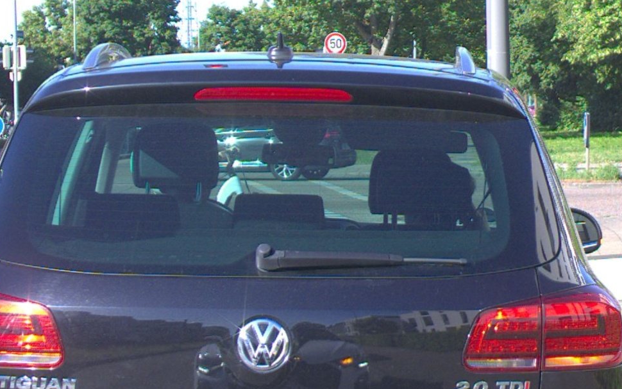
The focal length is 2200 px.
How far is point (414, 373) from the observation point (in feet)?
15.4

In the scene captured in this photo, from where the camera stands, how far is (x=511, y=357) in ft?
15.7

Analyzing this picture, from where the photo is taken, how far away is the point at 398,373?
465 cm

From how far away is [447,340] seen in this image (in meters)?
4.68

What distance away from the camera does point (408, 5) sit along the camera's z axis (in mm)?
67413

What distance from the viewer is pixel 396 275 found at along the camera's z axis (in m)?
4.73

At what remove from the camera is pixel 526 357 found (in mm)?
4772

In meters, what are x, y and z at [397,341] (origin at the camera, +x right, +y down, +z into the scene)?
(0.18, 0.31, 4.68)

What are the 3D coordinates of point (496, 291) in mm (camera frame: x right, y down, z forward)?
(407, 211, 4818)

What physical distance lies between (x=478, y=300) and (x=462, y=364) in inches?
5.6

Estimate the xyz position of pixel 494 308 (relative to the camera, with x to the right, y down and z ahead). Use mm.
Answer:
(401, 249, 4814)

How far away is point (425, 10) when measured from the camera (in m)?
68.7

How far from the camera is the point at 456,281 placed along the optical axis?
471cm
